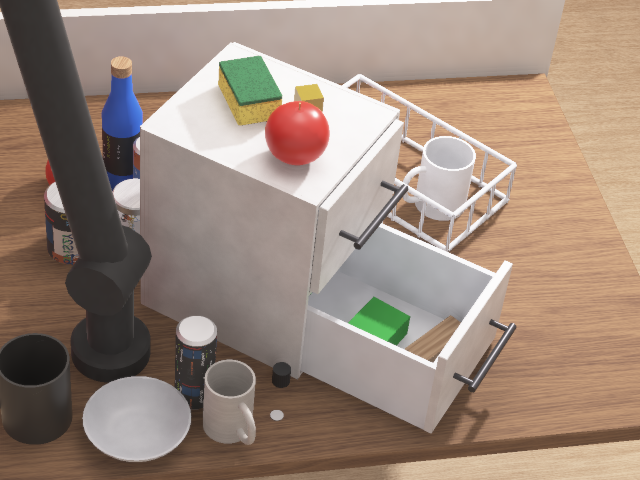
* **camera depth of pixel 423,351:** 2.04 m
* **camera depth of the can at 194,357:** 1.90 m
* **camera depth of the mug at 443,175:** 2.22 m
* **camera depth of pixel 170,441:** 1.92 m
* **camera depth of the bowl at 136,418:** 1.95 m
